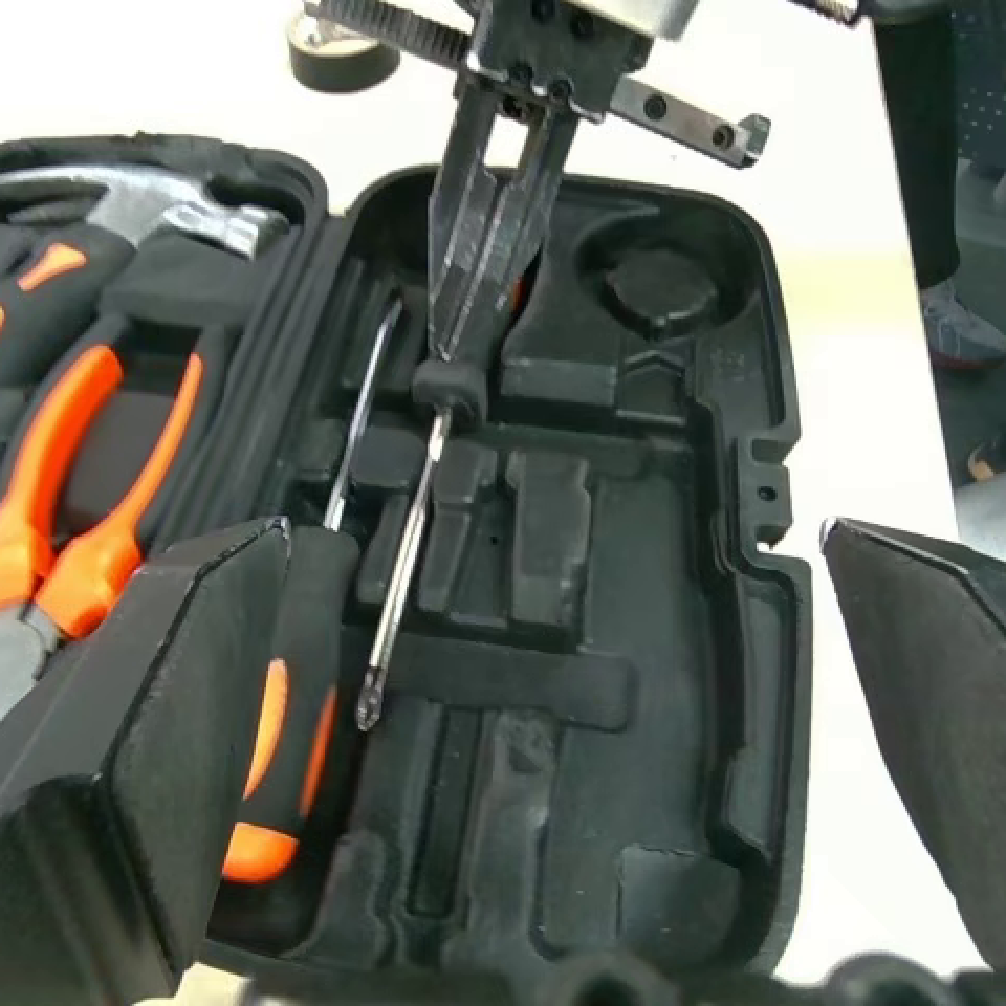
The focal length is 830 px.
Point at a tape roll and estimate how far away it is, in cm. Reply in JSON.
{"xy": [340, 53], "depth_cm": 36.3}
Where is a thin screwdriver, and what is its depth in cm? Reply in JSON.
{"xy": [399, 566], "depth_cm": 21.0}
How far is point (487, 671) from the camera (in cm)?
20.7
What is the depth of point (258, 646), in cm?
9.2
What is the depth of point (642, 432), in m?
0.247
